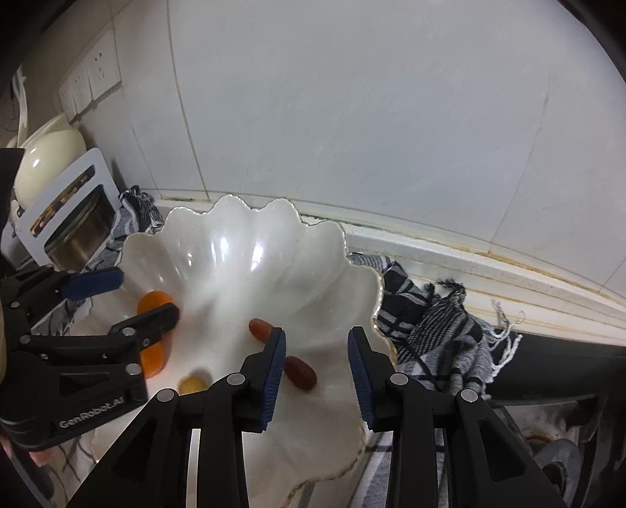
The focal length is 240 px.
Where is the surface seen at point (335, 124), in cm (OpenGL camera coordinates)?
(1.6, 11.9, -17.4)

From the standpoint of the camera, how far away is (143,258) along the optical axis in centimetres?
21.3

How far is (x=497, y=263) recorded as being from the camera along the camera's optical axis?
212 mm

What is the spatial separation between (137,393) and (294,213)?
7.80 inches

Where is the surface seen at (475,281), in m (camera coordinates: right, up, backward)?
(0.181, -0.015, -0.233)

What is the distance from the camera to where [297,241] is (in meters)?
0.231

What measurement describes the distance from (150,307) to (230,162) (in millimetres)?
171

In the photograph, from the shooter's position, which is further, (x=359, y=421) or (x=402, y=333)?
(x=402, y=333)

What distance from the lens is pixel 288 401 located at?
168 mm

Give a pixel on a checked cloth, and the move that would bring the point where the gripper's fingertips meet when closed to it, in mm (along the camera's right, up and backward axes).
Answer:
[430,324], offset (95, -11, -55)

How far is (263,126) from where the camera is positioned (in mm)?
190

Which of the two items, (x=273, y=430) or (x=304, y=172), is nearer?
(x=273, y=430)

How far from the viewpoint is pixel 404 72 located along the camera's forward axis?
12.2cm

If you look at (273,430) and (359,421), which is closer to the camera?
(359,421)

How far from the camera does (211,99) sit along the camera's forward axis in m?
0.175

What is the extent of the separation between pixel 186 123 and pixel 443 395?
0.308 meters

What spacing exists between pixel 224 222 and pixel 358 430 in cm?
22.6

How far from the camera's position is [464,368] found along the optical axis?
15.1 cm
